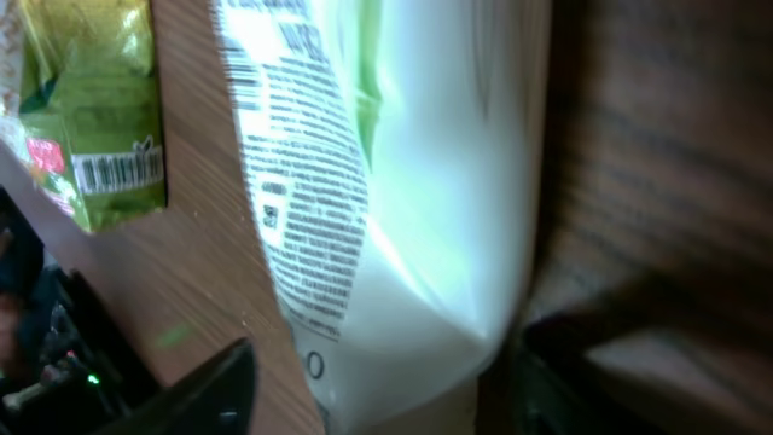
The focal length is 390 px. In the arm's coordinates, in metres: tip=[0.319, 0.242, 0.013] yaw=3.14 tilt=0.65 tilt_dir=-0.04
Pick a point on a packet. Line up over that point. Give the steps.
Packet: at (81, 138)
Going straight down, the gripper lands at: (429, 314)
Offset right in the picture: about -0.155 m
Offset up in the picture: about 0.035 m
Picture right, in the arm's axes = (cos(yaw), sin(yaw)) = (cos(3.14), sin(3.14)) = (-1.000, 0.002)
Picture up, in the arm's axes = (-sin(yaw), cos(yaw)) = (-0.002, -1.000)
Move = offset right * picture right + offset up * picture up = -0.155 * (-1.000, 0.002) + 0.035 * (-0.002, -1.000) = (0.155, -0.035) m
Target = tip + move = (0.319, 0.242) + (0.155, -0.035) = (0.474, 0.207) m
Distance to move = sqrt(0.155^2 + (-0.035)^2) = 0.159 m
Lined up already (within 0.02 m)? 0.159 >= 0.02, so no
